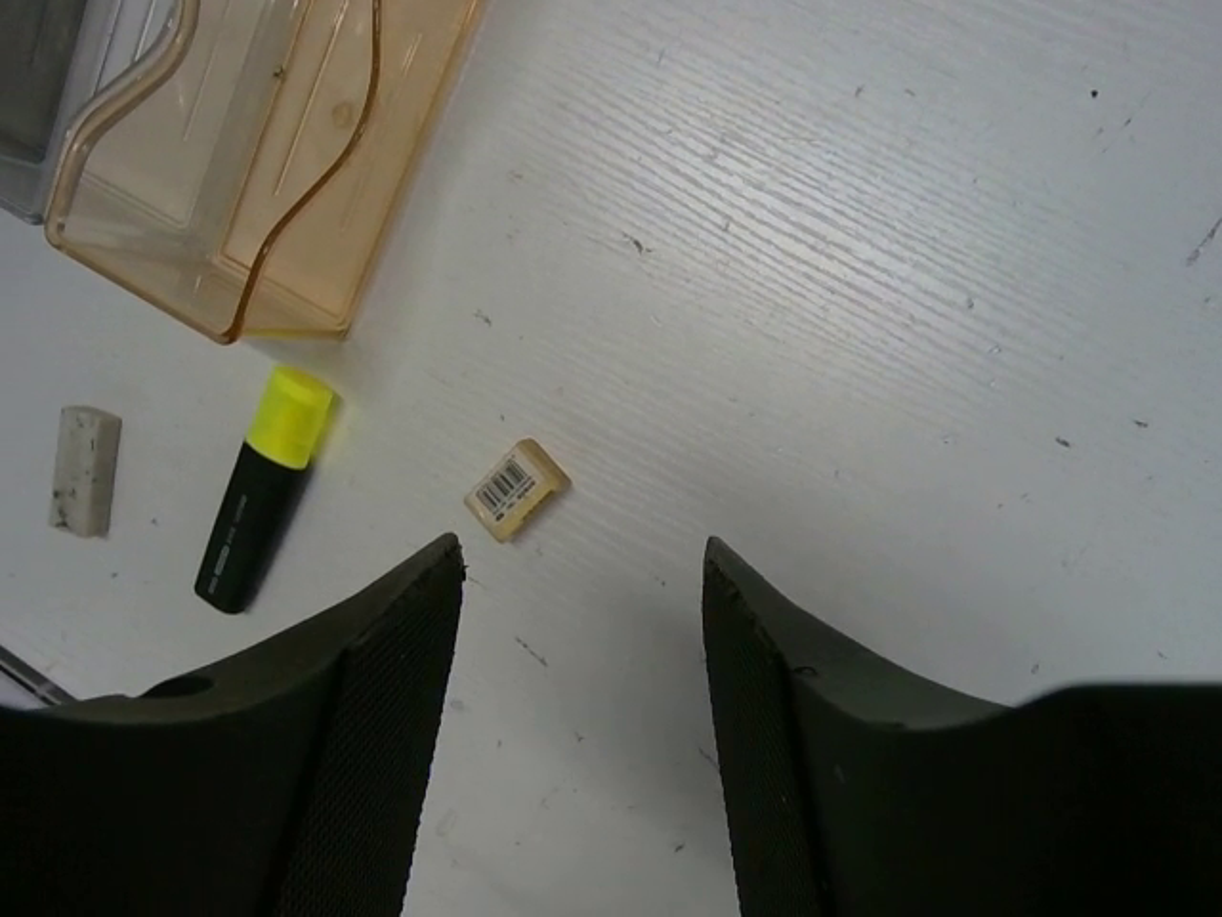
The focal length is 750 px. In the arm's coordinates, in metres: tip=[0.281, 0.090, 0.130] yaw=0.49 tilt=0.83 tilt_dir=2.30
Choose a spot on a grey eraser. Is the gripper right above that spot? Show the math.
Grey eraser: pixel (86, 453)
Going straight down, the gripper lands at: (676, 489)
Error right in the image ≈ -0.250 m
Error up in the image ≈ 0.007 m
Image right, in the arm's axes = (cos(yaw), sin(yaw)) = (cos(0.49), sin(0.49)) = (0.882, 0.471)
Image up, in the arm's axes = (-sin(yaw), cos(yaw)) = (-0.471, 0.882)
Move = error right · image right + error up · image up = -0.250 · (0.882, 0.471) + 0.007 · (-0.471, 0.882) = (-0.224, -0.112) m
New position = tip + move = (0.281, 0.090) + (-0.224, -0.112) = (0.057, -0.022) m
Length of the move = √((-0.224)² + (-0.112)²) = 0.250 m
Lined up (within 0.02 m)? 0.250 ≥ 0.02, so no
